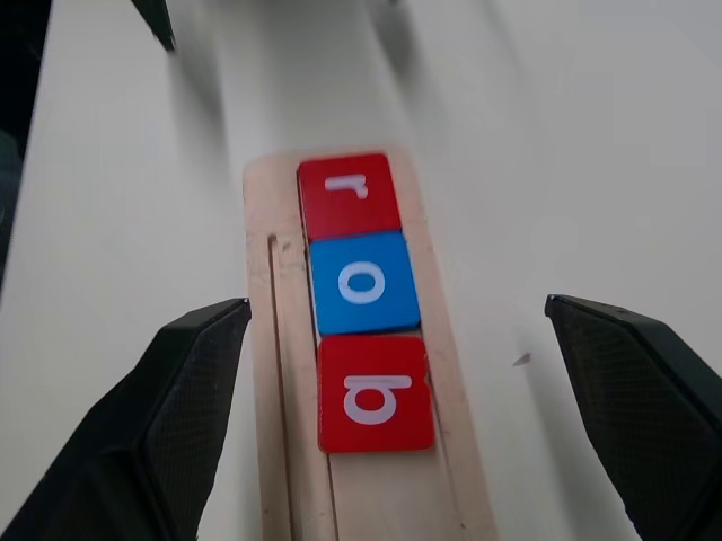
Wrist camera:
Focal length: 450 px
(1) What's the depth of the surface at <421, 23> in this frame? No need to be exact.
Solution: 0.18 m
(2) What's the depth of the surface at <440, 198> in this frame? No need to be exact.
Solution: 0.15 m
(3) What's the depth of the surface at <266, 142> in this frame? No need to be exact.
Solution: 0.16 m
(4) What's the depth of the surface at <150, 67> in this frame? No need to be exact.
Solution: 0.17 m
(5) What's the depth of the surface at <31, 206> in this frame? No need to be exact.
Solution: 0.15 m
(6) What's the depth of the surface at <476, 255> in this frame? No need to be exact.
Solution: 0.14 m
